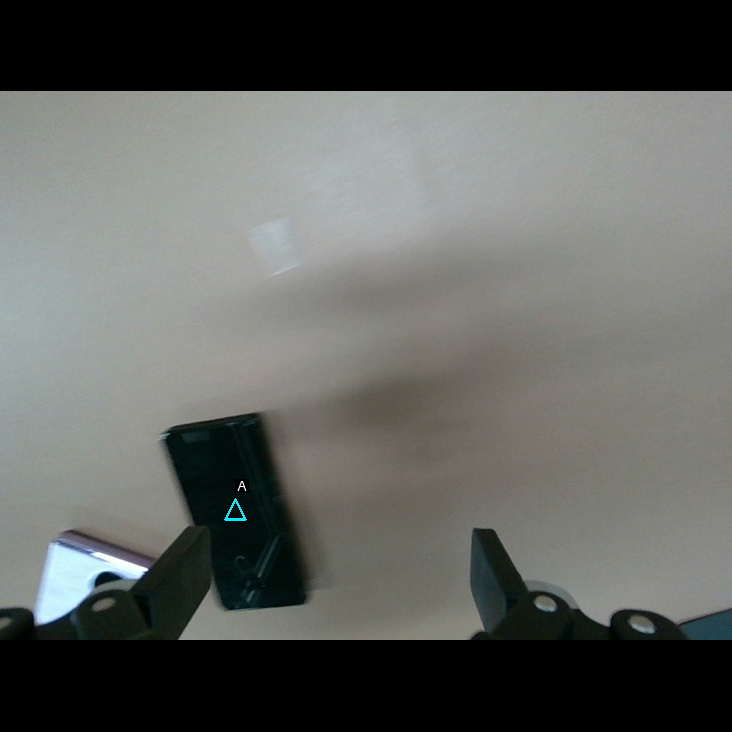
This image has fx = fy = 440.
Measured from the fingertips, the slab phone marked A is 18.5cm away.
